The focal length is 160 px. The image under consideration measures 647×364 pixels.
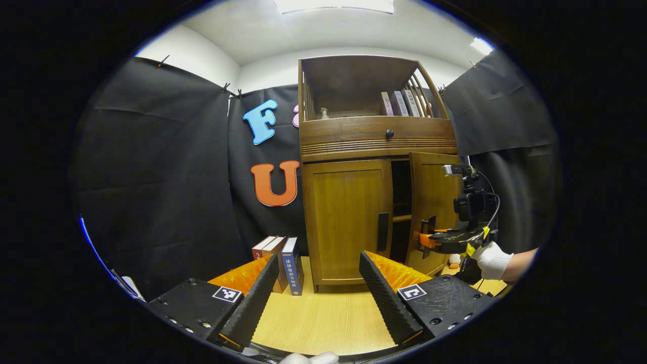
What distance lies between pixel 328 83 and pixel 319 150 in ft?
1.75

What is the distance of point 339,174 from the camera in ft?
1.50

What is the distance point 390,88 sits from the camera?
0.70 m

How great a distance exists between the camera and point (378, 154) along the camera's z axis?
44.1 centimetres

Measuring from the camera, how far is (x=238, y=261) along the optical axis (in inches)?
31.51

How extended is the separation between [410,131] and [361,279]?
601 millimetres

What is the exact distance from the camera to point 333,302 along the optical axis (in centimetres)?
47.4

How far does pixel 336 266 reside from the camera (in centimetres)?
48.8

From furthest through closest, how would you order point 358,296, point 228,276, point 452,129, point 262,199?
1. point 262,199
2. point 358,296
3. point 452,129
4. point 228,276

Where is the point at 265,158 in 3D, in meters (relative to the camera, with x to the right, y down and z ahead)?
(-0.338, -0.174, 0.935)

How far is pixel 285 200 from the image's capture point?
0.93 meters

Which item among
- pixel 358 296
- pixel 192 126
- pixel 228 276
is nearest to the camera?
pixel 228 276

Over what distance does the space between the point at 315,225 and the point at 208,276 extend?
729mm

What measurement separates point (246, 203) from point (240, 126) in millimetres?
581

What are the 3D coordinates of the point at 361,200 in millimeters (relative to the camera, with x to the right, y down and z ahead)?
(118, 58, 458)

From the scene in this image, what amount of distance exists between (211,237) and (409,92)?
1.33 m

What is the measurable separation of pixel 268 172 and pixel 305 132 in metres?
0.54

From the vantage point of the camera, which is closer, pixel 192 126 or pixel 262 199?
pixel 192 126

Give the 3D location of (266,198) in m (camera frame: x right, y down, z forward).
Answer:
(-0.328, 0.102, 0.932)

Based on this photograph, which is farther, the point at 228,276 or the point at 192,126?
the point at 192,126

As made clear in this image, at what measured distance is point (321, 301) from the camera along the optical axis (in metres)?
0.48

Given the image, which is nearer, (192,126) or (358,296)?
(358,296)

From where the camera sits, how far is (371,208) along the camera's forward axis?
45.7 centimetres
